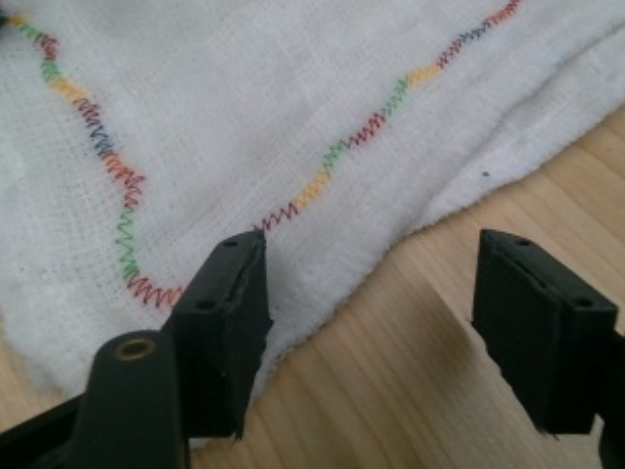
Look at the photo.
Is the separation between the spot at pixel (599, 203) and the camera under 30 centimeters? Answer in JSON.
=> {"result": true}
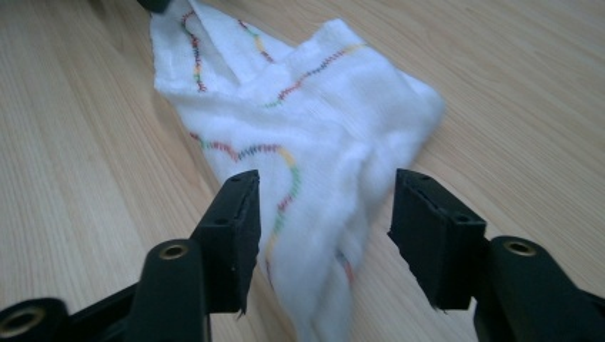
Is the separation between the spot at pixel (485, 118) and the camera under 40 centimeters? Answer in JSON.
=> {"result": true}
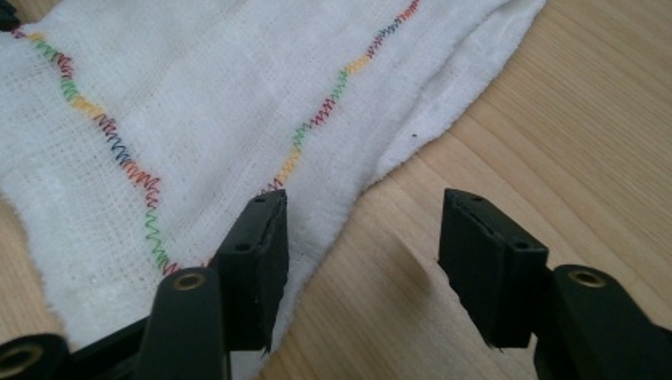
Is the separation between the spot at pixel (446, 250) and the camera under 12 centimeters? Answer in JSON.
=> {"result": true}
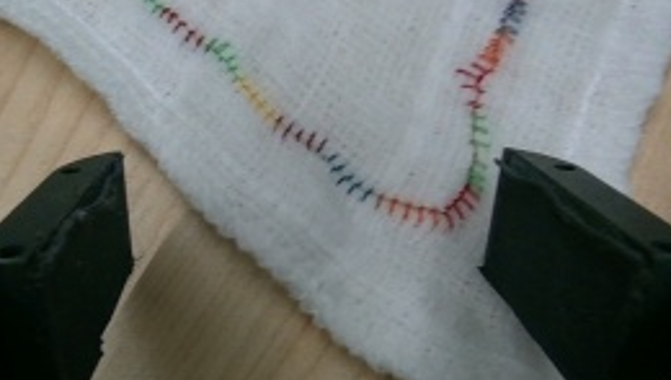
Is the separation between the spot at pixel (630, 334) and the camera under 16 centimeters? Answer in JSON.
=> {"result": true}
